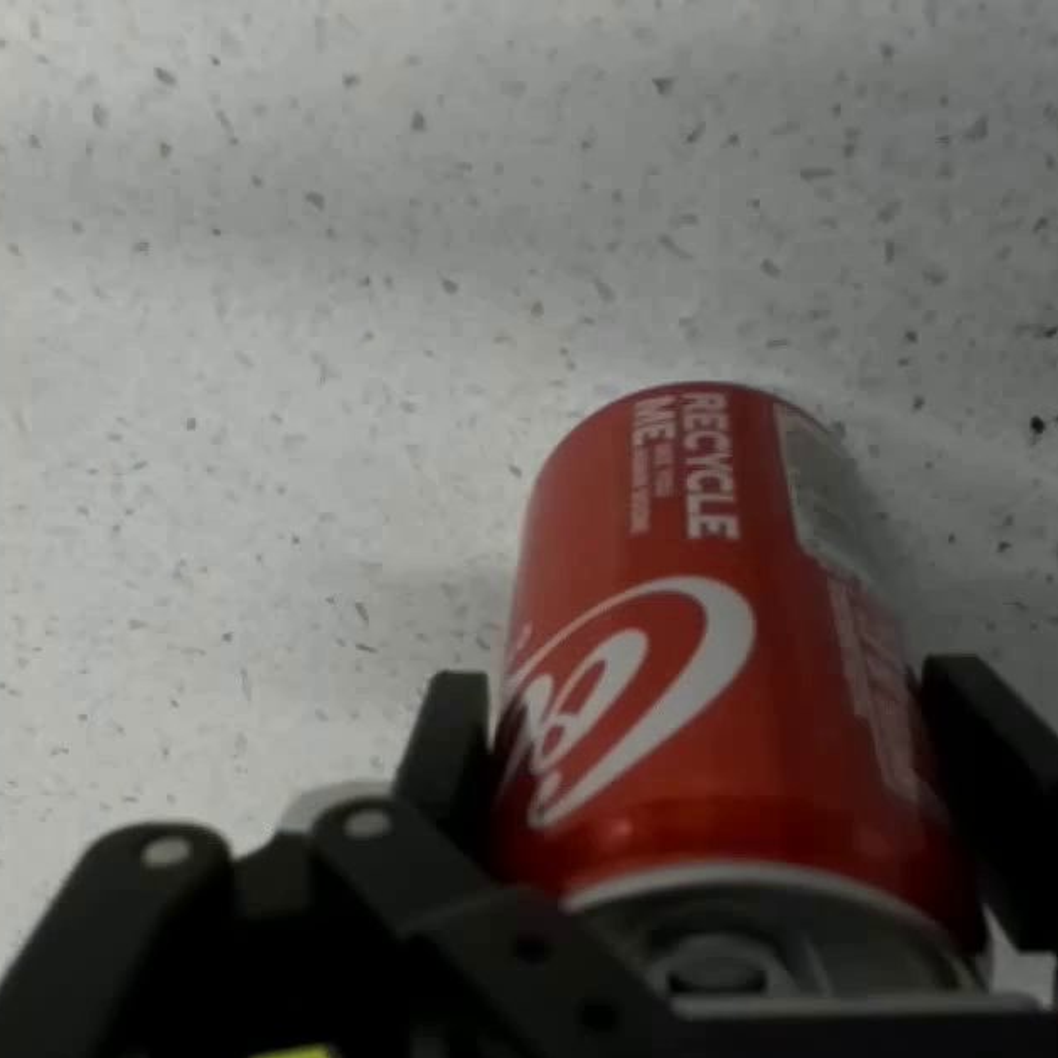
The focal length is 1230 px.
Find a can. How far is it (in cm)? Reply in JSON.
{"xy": [713, 794], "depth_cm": 12.5}
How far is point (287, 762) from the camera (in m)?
0.265
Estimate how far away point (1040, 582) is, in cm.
21.1
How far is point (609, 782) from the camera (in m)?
0.132
